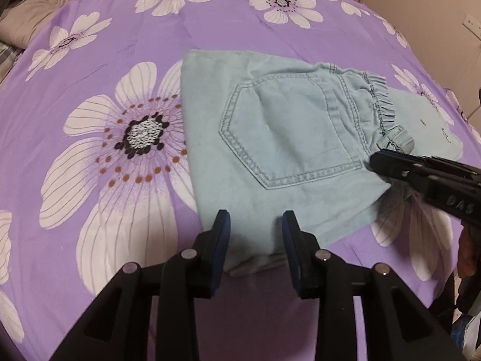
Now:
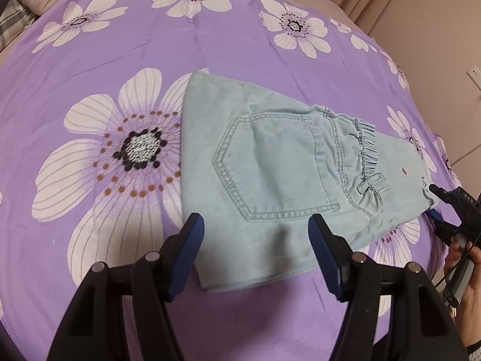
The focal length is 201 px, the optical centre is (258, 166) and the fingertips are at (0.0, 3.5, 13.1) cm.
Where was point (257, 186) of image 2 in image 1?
[271, 150]
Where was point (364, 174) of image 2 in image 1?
[383, 128]
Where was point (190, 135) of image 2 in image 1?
[191, 110]
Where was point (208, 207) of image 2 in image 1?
[221, 182]
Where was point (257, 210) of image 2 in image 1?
[275, 176]
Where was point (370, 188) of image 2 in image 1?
[391, 143]
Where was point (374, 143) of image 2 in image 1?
[388, 95]
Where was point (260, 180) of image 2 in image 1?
[273, 143]
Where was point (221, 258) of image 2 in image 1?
[242, 235]
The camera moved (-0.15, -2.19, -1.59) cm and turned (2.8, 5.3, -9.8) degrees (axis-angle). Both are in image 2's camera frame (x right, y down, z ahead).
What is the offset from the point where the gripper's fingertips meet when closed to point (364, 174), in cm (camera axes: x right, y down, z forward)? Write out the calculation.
Match in image 1: (383, 128)
Lens distortion: too large to triangulate
Estimated depth ≈ 20.9 cm
Right of the camera ≈ 12.2 cm
Down from the camera ≈ 0.8 cm
Offset = (right, down, depth) − fingertips = (12.2, 0.8, 20.9) − (0.0, 3.5, 13.1) = (12.2, -2.7, 7.8) cm
Would the fingertips close on that exact spot? no
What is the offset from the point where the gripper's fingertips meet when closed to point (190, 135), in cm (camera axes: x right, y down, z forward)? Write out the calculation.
Match in image 1: (191, 110)
Lens distortion: too large to triangulate
Estimated depth ≈ 17.0 cm
Right of the camera ≈ -6.1 cm
Down from the camera ≈ -2.8 cm
Offset = (right, down, depth) − fingertips = (-6.1, -2.8, 17.0) − (0.0, 3.5, 13.1) = (-6.1, -6.3, 3.9) cm
Would the fingertips close on that exact spot? no
